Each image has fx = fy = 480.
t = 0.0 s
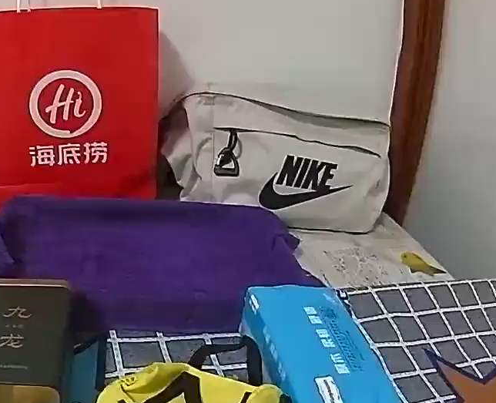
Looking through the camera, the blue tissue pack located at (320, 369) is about 33.4 cm away.
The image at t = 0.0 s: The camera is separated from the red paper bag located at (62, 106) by 52.9 cm.
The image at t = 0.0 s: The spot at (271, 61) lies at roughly 76.2 cm from the camera.
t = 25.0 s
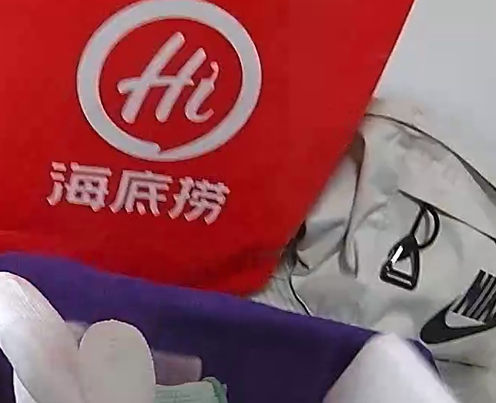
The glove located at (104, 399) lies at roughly 9.7 cm from the camera.
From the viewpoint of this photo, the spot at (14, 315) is 8.7 cm away.
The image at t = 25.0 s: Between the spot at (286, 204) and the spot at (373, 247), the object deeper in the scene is the spot at (373, 247).
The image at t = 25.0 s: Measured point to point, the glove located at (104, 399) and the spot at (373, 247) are 27.7 cm apart.
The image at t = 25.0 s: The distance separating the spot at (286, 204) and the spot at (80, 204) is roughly 12.0 cm.
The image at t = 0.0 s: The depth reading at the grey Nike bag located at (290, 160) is 64.4 cm.
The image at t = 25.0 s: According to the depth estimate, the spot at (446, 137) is 33.8 cm from the camera.
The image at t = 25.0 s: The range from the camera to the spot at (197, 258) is 29.1 cm.
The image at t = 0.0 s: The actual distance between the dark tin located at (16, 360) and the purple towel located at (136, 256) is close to 25.3 cm.
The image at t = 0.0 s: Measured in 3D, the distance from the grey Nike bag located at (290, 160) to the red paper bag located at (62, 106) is 30.0 cm.
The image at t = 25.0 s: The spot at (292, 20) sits 21.4 cm from the camera.
